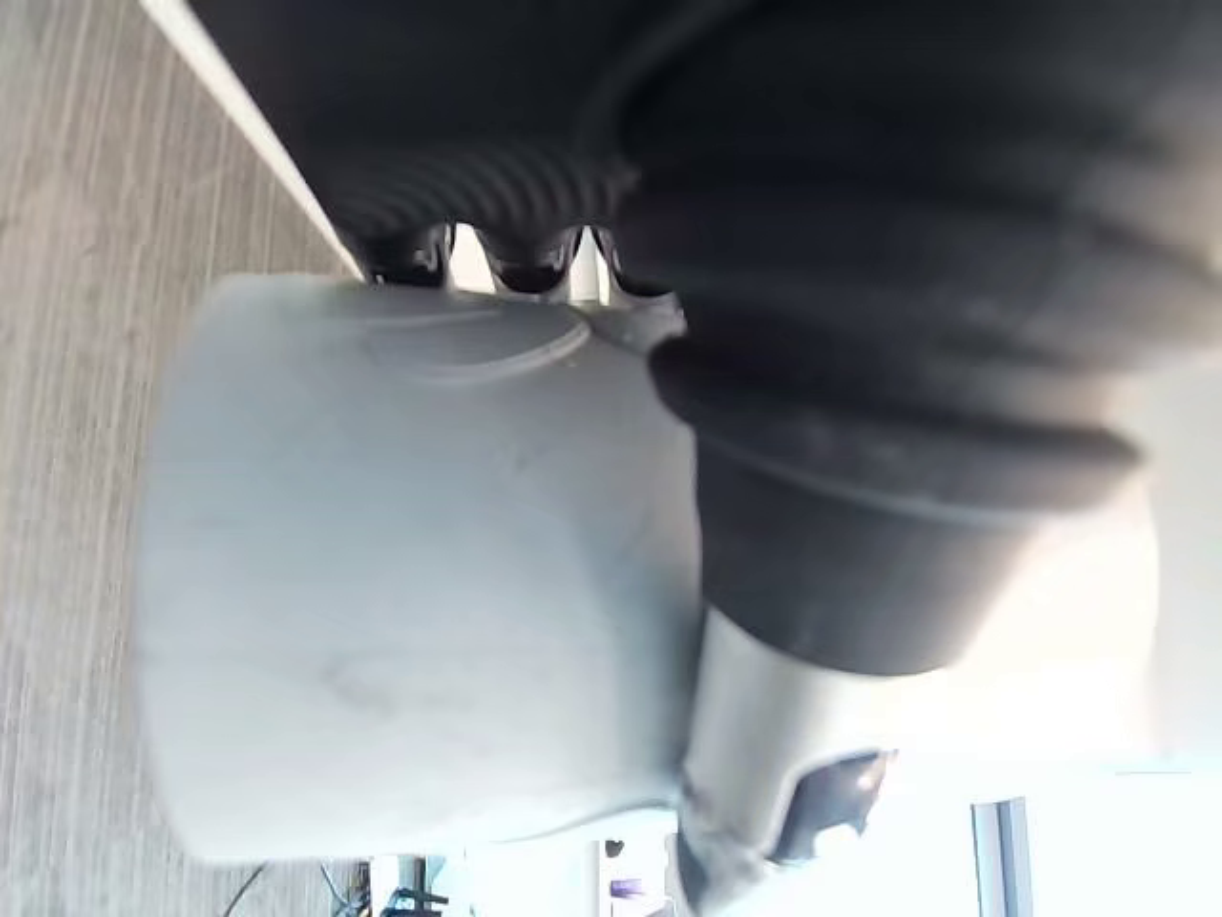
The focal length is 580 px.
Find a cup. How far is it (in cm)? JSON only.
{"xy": [401, 629], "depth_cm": 7.7}
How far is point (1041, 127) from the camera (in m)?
0.040
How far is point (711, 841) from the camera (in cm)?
8.3
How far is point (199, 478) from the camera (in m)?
0.078
